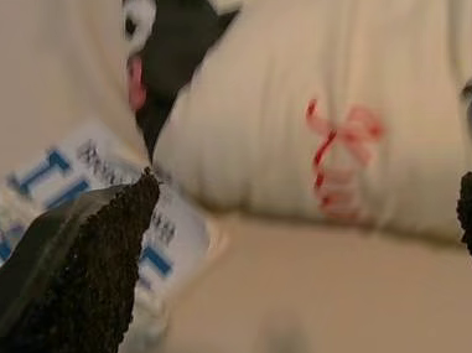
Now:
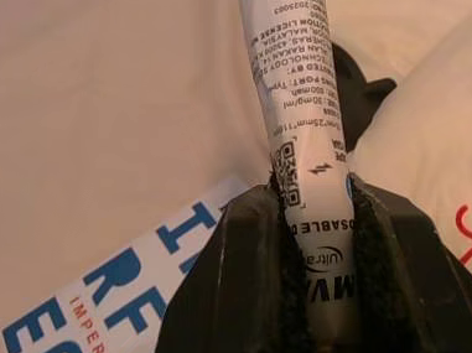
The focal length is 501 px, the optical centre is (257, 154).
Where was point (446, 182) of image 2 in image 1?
[295, 80]
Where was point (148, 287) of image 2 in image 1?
out of view
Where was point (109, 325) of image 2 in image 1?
out of view
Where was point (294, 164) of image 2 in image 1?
moved
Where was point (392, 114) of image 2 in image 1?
[241, 29]
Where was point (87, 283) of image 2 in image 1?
out of view
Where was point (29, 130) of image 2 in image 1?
out of view
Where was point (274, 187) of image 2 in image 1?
on the gripper
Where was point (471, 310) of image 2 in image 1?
on the gripper
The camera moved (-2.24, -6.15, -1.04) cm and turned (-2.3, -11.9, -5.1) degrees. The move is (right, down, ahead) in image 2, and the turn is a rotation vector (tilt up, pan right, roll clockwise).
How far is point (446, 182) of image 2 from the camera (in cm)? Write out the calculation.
In image 1: (295, 80)
Lens distortion: small
Without the rotation = (295, 80) rotated by (2.3, 11.9, 5.1) degrees = (411, 65)
Disparity in y = 65 - 182 = -117 px
Pixels from centre = 65 - 154 = -89 px
Depth = (focal length · move down - pixels from centre · move ahead) / disparity = (501 · (-6.15) - (-89) · (-1.04)) / (-117) = (-3081.15 - 92.56) / (-117) = -3173.71 / (-117) = 27.1 cm
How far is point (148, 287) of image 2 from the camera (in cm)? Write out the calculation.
In image 1: out of view, so can't triangulate
Depth by eye ≈ 33.3 cm
